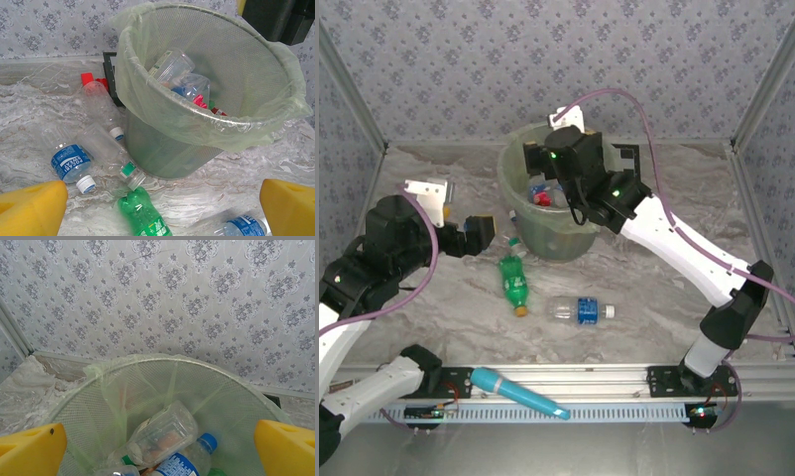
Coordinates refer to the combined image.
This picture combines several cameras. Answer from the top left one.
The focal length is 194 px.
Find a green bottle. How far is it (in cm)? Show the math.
Location: (142, 214)
Endpoints: (130, 226), (156, 210)
Span in pixels = √((156 - 130)² + (226 - 210)²) = 31 px
True span ≈ 5.6 cm
Depth = focal length · true span / span in pixels = 194 · 5.6 / 31 = 35.0 cm
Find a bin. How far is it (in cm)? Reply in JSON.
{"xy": [162, 147], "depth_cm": 31.3}
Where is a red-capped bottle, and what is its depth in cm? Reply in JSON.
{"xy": [96, 98], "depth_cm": 47.2}
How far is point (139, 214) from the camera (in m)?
0.344
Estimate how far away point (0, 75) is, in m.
0.505
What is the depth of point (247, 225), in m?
0.370
